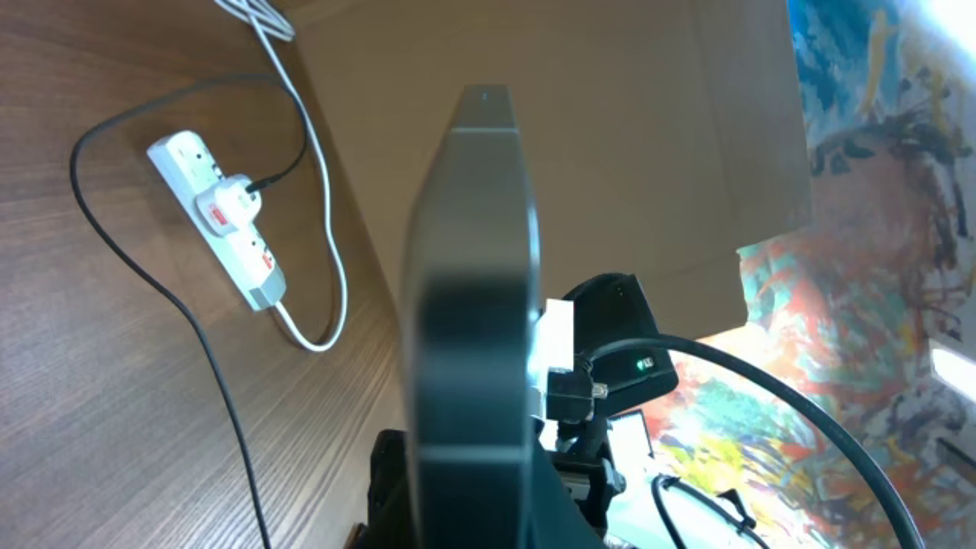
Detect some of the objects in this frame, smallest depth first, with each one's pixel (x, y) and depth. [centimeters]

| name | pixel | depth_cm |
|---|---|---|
| white power strip | [183, 160] | 47.6 |
| white plug adapter | [227, 206] | 48.6 |
| cardboard box | [662, 139] | 81.6 |
| colorful abstract painting | [844, 308] | 222.8 |

